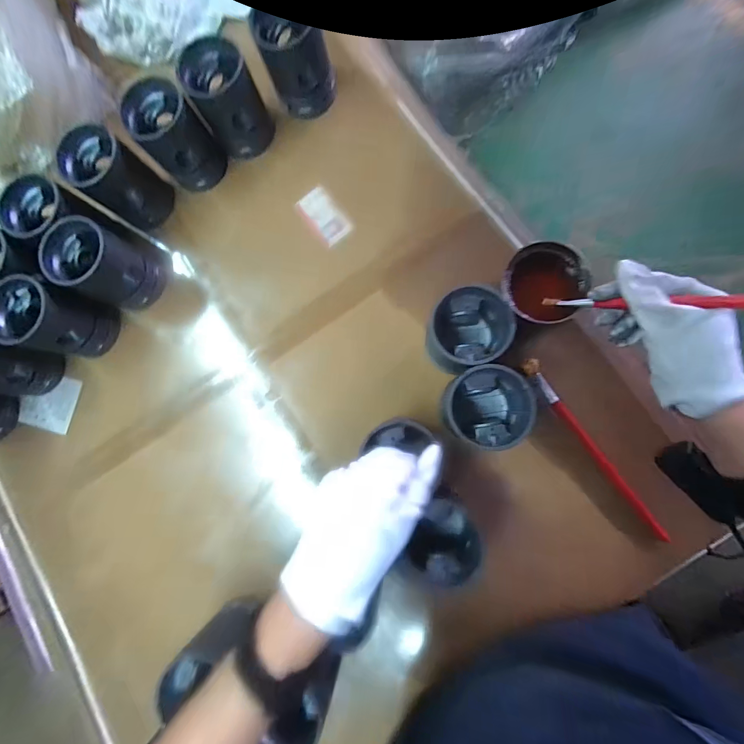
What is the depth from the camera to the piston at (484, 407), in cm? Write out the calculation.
Opposite edges: (442, 407), (537, 407)
Actual size parallel to the image plane ~ 11.2 cm
Size in the image = 537 - 442 = 95 px
Focal length ~ 340 px
Distance = focal length * actual size / size in the image = 340 * 11.2 / 95 = 40.1 cm
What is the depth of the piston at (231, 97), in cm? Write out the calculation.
Opposite edges: (197, 39), (256, 157)
Actual size parallel to the image plane ~ 19.3 cm
Size in the image = sqrt((256 - 197)**2 + (157 - 39)**2) = 132 px
Distance = focal length * actual size / size in the image = 340 * 19.3 / 132 = 49.7 cm
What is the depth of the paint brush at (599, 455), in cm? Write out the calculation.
Opposite edges: (526, 360), (662, 541)
Actual size parallel to the image plane ~ 28.9 cm
Size in the image = sqrt((662 - 526)**2 + (541 - 360)**2) = 226 px
Distance = focal length * actual size / size in the image = 340 * 28.9 / 226 = 43.5 cm
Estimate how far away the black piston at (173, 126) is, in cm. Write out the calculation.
Opposite edges: (133, 83), (211, 189)
Actual size parallel to the image plane ~ 19.4 cm
Size in the image = sqrt((211 - 133)**2 + (189 - 83)**2) = 132 px
Distance = focal length * actual size / size in the image = 340 * 19.4 / 132 = 50.0 cm
